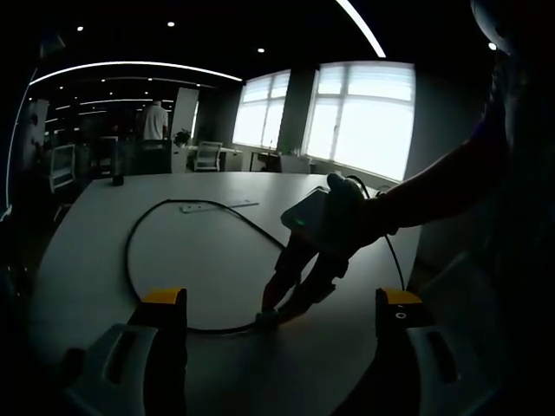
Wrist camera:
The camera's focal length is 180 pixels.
The estimated depth of point (246,110) from the camera is 14.6 ft.
Between the person located at (156,120) and the gland located at (269,318), the one closer to the camera is the gland.
Comparing how far point (202,135) and point (238,141) are from the camera, the farther is point (202,135).
Looking through the camera, point (282,191) is about 3.1 ft away.
The range from the camera to point (344,64) is 7.5 ft.
Of point (344,187) and point (144,157), the one in front from the camera's view is point (344,187).
